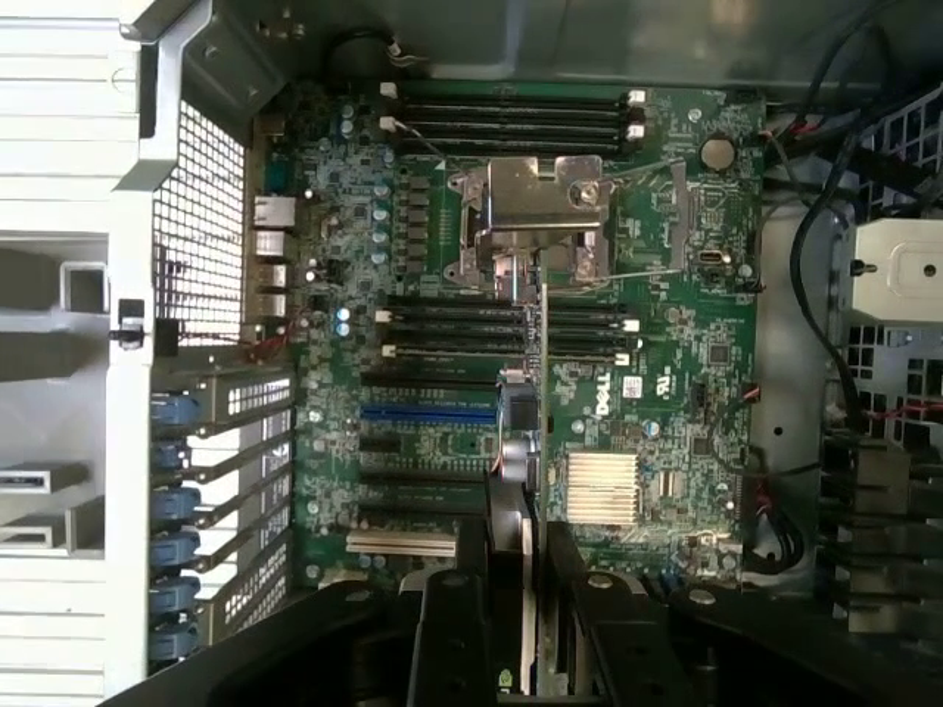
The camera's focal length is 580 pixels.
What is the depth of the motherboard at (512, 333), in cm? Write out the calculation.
Real size ~ 28.6 cm
Opposite edges: (291, 333), (753, 333)
Apparent size = 753 - 291 = 462 px
Depth = focal length * real size / apparent size = 580 * 28.6 / 462 = 35.9 cm
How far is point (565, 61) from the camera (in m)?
0.331
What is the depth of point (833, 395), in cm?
36.4
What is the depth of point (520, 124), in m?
0.352
